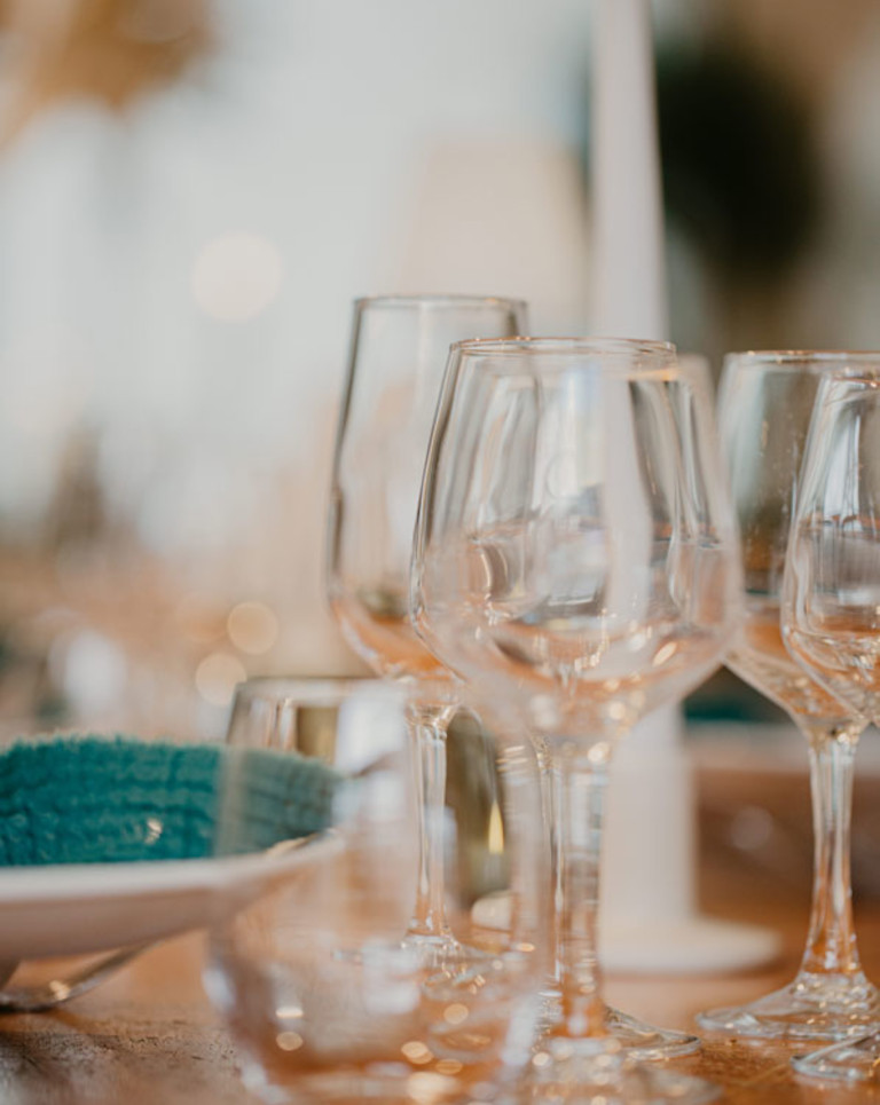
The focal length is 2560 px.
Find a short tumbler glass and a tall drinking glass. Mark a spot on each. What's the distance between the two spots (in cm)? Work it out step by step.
Short tumbler glass: pixel (356, 909), depth ≈ 64.6 cm
Tall drinking glass: pixel (387, 520), depth ≈ 87.5 cm
Gap across the image ≈ 10.1 cm
Depth gap = 87.5 − 64.6 = 22.9 cm
Total distance = √(gap across the image² + depth gap²) = √(10.1² + 22.9²) = 25.0 cm
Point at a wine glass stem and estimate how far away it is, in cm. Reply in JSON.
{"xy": [576, 883], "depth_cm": 67.6}
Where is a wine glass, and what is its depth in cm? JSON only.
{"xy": [578, 608], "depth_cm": 66.3}
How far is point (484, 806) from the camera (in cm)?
70.2
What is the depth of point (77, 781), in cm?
78.1
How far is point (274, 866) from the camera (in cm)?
63.4
